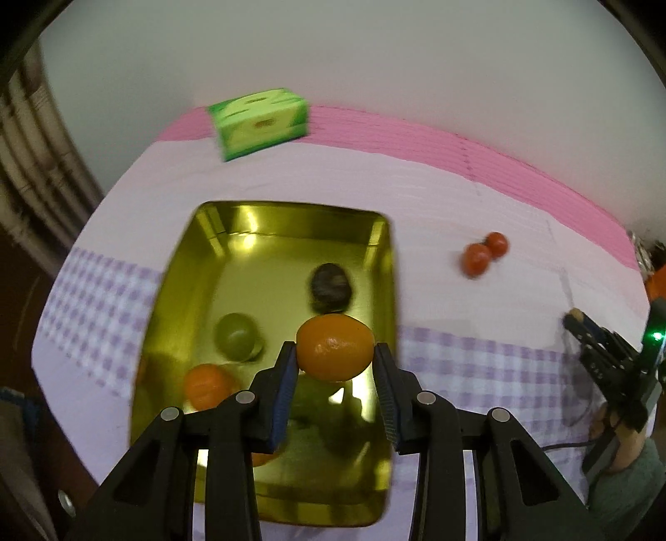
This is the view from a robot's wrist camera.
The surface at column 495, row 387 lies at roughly 18.7 cm from the camera.
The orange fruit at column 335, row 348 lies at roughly 11.6 cm from the camera.
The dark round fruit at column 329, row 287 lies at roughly 19.6 cm from the camera.
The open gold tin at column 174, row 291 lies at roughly 18.0 cm from the camera.
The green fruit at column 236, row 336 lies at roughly 16.8 cm from the camera.
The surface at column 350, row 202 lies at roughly 27.8 cm from the camera.
